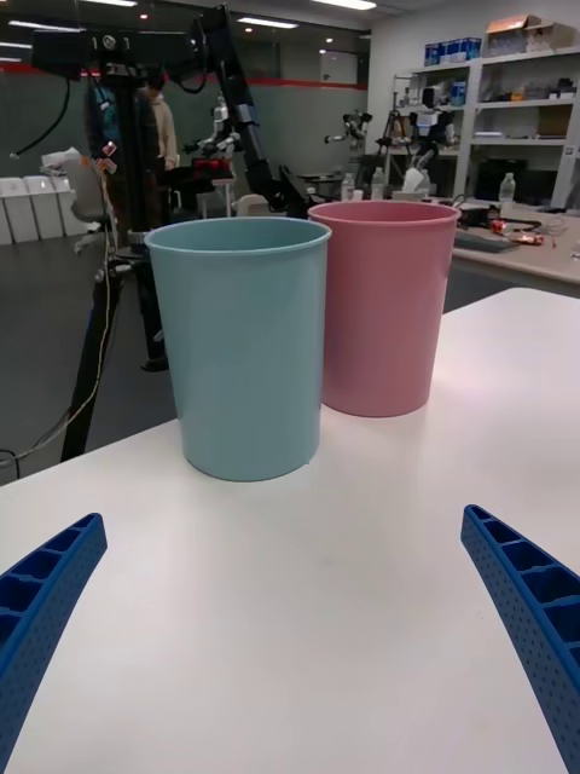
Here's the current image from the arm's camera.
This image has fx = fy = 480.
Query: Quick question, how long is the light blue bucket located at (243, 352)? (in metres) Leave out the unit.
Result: 0.268
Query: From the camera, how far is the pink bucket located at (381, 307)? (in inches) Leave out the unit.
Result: 19.4
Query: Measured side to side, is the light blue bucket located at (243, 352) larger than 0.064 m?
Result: Yes.
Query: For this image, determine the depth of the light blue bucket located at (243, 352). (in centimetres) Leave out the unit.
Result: 39.5
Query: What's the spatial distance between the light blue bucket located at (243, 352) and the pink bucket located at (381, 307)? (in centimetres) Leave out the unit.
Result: 17.4
